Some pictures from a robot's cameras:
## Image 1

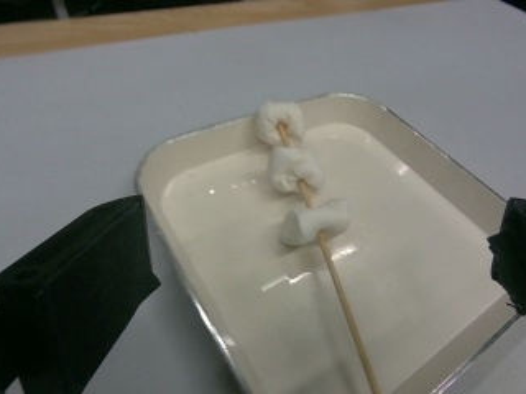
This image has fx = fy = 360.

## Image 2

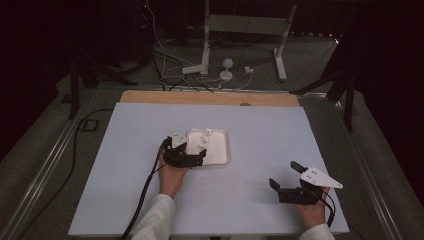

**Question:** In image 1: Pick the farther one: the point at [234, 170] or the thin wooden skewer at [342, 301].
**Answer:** The point at [234, 170]

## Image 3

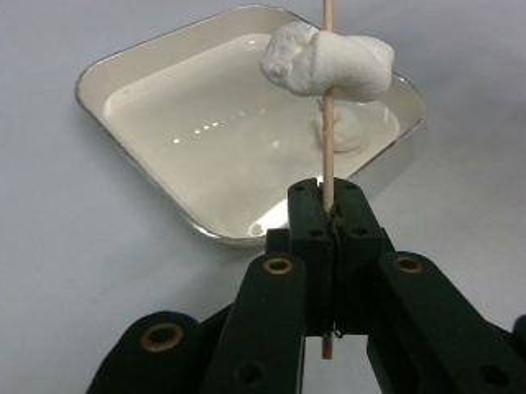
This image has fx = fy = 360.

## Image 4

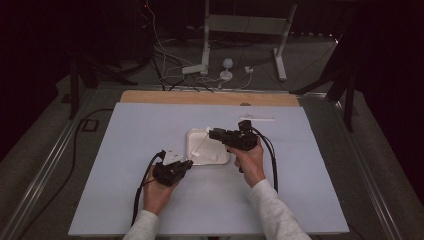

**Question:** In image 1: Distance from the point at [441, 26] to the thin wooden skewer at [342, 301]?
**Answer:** 0.342 m

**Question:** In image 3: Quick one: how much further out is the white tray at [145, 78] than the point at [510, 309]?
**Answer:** 0.079 m

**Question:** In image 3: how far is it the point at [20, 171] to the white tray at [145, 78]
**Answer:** 0.087 m

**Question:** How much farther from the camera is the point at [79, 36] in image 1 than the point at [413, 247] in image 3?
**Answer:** 0.152 m

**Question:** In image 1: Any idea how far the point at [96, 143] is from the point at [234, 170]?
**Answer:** 0.077 m

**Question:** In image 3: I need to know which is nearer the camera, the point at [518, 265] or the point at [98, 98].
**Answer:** The point at [518, 265]

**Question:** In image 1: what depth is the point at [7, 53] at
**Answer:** 0.289 m

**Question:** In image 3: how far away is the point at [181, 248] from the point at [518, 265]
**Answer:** 0.156 m

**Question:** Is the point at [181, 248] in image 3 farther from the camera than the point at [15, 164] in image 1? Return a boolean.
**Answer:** False

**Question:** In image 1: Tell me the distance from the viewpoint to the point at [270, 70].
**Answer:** 0.268 m

